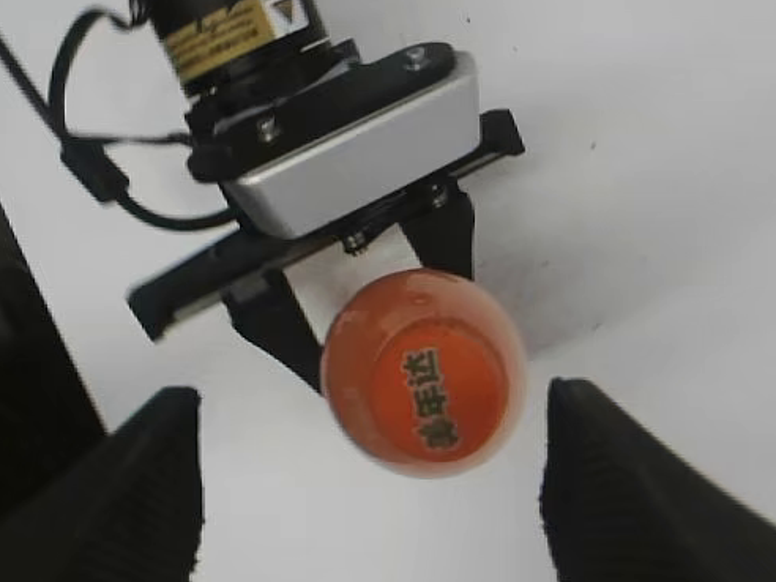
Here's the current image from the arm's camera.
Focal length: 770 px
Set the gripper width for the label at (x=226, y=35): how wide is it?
0.6 inches

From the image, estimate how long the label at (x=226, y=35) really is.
1.9 inches

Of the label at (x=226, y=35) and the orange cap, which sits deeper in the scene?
the label

